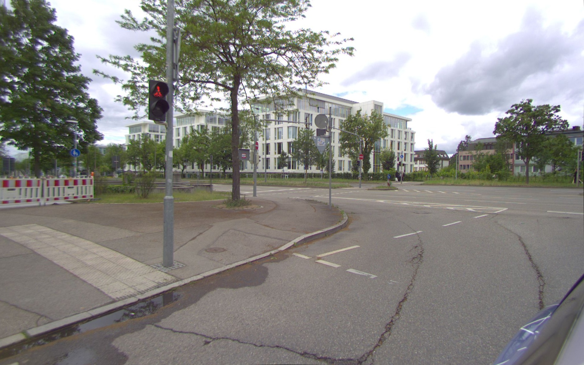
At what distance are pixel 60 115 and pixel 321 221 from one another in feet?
62.4

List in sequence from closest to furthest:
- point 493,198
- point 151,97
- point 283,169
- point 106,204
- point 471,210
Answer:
point 151,97 → point 106,204 → point 471,210 → point 493,198 → point 283,169

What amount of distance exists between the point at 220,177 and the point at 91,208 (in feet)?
213

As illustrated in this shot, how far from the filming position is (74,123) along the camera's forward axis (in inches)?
786

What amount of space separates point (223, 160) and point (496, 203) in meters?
59.5

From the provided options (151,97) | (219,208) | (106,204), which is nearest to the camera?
(151,97)

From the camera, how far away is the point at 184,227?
24.4 ft

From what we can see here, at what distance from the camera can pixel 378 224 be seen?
959cm

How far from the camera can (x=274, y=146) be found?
73606 mm

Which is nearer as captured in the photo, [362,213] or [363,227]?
[363,227]

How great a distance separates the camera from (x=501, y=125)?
3253 centimetres

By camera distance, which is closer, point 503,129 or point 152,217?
point 152,217

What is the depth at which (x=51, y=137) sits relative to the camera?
1869cm

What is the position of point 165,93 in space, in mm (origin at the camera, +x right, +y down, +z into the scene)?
(-1924, -1293, 4736)

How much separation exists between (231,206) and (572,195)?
882 inches

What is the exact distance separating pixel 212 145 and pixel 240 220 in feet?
129

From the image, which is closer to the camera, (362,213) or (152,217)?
(152,217)

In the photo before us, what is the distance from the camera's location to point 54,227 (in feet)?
23.5

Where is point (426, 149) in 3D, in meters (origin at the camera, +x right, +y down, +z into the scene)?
(23.92, -4.85, 52.17)

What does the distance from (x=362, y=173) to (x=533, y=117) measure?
2576cm

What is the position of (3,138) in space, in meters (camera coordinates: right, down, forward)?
(-18.35, -2.52, 19.49)

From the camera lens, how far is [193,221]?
8.42 meters

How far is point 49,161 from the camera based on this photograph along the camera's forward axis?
20719mm
